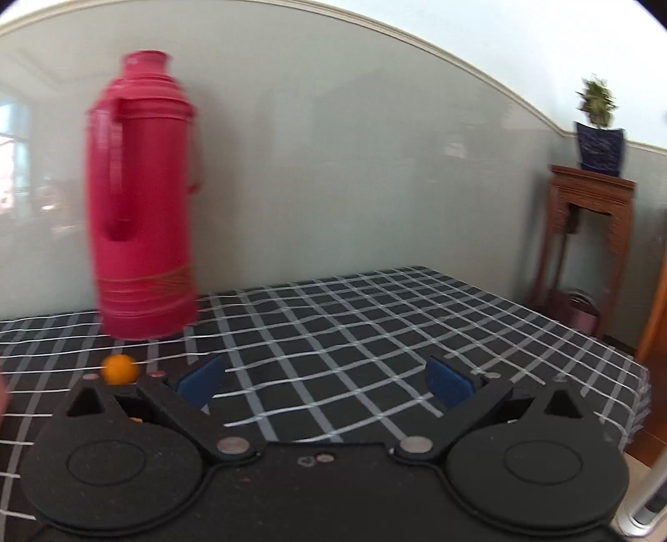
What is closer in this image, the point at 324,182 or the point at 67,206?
the point at 67,206

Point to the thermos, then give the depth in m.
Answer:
(142, 196), 0.281 m

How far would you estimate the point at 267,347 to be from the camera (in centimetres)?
33.7

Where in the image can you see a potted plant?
(596, 121)

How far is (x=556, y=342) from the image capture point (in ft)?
1.122

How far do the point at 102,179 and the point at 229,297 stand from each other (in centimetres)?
26.8

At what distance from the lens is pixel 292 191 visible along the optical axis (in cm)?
51.4

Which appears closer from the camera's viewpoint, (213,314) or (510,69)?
(213,314)

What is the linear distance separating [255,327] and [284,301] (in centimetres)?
9.3

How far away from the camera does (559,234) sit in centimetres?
79.1

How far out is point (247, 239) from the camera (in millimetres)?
501

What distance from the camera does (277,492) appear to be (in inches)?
1.74

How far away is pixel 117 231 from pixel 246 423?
23.2 centimetres

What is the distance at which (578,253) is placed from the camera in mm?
975

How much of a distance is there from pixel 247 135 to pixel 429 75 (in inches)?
17.87

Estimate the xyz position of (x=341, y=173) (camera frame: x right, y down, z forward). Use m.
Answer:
(0.029, -0.202, 0.547)

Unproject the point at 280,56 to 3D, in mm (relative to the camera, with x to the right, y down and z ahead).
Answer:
(-78, -391, 427)

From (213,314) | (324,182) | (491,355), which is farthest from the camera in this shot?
(324,182)

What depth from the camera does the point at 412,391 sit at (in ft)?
0.892
